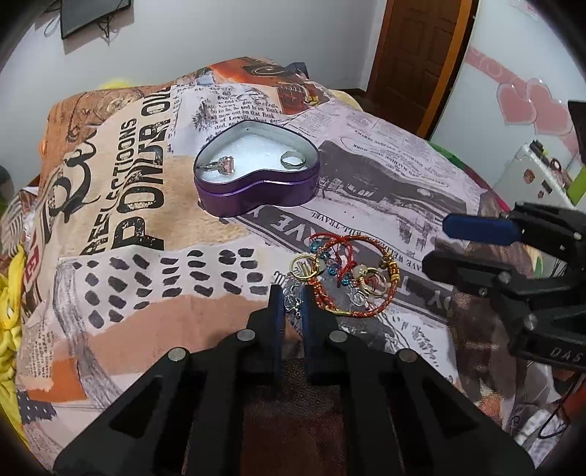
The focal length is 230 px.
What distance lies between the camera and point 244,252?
0.150 m

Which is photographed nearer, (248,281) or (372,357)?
(372,357)

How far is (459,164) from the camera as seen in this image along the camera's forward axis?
26.6 cm

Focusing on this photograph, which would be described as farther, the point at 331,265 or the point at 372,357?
the point at 331,265

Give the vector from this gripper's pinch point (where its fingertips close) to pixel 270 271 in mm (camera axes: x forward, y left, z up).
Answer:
(10, 14, 13)

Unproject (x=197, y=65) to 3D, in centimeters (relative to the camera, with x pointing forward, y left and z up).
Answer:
(94.8, 56.9, 100.3)

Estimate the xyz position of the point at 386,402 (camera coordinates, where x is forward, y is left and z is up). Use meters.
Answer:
(0.045, -0.025, -0.045)

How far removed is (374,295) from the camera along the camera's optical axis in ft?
0.428

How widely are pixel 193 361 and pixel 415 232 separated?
16.8cm

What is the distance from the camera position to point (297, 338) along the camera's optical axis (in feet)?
0.362

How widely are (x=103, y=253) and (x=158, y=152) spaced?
0.123 m

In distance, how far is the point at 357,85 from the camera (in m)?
1.806

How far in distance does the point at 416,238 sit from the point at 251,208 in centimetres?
13.2

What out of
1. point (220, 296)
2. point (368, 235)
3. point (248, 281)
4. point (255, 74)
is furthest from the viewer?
point (255, 74)

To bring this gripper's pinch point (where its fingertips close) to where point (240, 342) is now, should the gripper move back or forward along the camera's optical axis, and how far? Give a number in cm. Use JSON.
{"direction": "back", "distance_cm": 5.7}

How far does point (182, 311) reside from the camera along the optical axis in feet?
0.321

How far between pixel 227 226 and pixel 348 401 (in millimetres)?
143

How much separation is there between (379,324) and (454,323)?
54mm

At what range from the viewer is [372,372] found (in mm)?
58

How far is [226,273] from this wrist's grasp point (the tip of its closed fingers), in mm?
43

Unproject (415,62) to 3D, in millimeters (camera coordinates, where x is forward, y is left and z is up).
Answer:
(1198, -965, 1384)

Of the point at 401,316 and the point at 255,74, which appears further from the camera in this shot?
the point at 255,74

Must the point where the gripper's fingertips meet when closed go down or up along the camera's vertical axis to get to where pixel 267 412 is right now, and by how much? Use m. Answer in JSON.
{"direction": "down", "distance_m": 0.036}

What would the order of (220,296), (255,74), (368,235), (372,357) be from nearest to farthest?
(372,357) → (220,296) → (368,235) → (255,74)

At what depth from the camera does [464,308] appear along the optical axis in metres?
0.117

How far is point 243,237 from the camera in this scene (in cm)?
15.9

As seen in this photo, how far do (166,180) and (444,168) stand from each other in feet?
1.056
